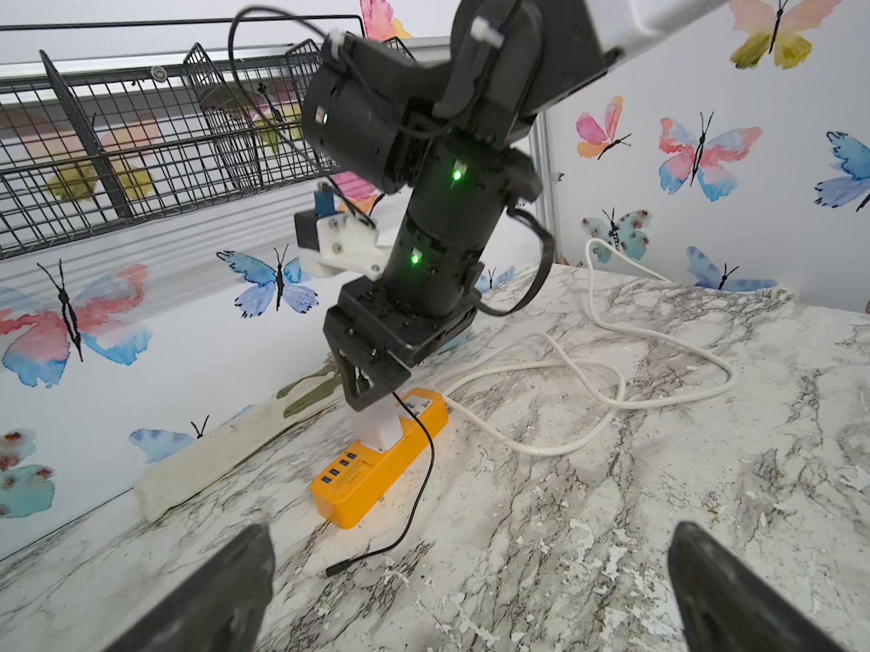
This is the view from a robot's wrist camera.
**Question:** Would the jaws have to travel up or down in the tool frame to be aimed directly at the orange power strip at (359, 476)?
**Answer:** Down

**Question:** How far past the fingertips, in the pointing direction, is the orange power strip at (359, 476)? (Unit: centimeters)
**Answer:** Around 20.6 cm

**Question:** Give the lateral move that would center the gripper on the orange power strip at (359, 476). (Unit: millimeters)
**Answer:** Left by 96 mm

